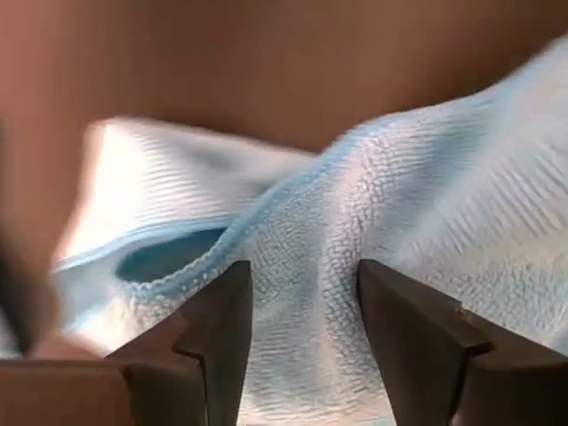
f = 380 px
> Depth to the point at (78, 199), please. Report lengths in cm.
20.0 centimetres
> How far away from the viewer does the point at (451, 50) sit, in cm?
13.3 centimetres
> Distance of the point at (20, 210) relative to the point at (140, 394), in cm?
22.5 centimetres
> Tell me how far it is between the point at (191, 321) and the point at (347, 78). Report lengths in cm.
11.2 centimetres
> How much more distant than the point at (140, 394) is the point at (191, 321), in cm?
3.0 centimetres
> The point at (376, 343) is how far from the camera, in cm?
9.2 centimetres
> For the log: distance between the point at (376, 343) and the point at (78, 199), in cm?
17.5 centimetres
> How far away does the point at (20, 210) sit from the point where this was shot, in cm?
21.6 centimetres
